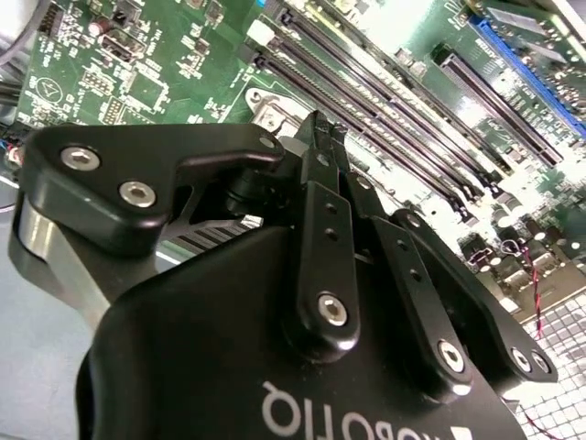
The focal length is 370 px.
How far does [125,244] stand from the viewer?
0.240 ft

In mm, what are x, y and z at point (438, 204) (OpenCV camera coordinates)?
(88, -8, 217)

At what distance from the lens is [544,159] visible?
0.609 feet

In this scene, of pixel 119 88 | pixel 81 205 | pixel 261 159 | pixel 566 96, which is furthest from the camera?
pixel 119 88

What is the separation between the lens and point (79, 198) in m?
0.069

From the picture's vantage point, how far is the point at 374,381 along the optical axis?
70 mm

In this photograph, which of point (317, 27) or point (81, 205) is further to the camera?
point (317, 27)

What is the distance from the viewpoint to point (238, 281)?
74 millimetres

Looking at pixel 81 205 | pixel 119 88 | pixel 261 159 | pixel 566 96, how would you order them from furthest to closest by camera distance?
pixel 119 88 → pixel 566 96 → pixel 261 159 → pixel 81 205

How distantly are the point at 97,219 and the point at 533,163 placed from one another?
217mm

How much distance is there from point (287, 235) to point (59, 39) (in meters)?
0.153

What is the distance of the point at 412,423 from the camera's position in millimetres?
66

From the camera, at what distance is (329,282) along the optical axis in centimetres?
7.5

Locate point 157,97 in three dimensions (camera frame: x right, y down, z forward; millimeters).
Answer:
(-66, -60, 180)

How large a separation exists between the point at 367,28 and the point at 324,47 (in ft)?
0.066

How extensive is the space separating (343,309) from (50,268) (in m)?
0.064

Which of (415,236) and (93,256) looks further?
(415,236)

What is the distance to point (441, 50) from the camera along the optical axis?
164 mm

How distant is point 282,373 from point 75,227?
0.050 m

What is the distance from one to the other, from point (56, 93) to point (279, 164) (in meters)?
0.135

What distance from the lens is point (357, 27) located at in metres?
0.158

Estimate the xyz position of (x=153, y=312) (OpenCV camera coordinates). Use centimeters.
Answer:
(-2.3, 1.6, 6.0)

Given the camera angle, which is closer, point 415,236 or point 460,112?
point 415,236
